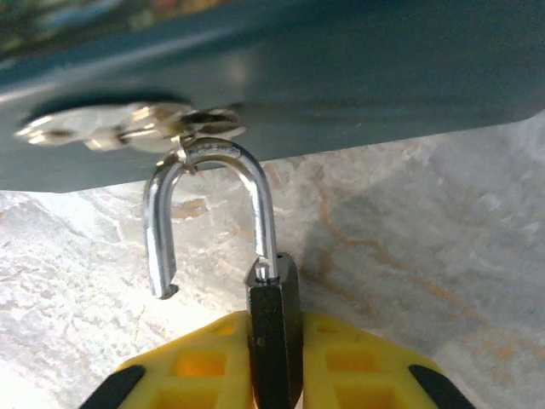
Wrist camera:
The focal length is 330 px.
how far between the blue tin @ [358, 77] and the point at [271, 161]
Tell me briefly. approx 5.4 centimeters
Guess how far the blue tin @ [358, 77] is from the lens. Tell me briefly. Roughly 5.1 centimeters.
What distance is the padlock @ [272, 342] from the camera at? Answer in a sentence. The padlock @ [272, 342] sits about 7.3 centimeters away.
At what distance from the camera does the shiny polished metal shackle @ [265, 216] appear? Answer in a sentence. It's about 7.3 centimeters away.
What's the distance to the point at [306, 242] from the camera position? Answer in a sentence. That's 10.0 centimeters.
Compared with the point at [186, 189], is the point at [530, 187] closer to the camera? Yep
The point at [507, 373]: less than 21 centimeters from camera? Yep
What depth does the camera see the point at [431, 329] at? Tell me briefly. About 9.2 centimeters.
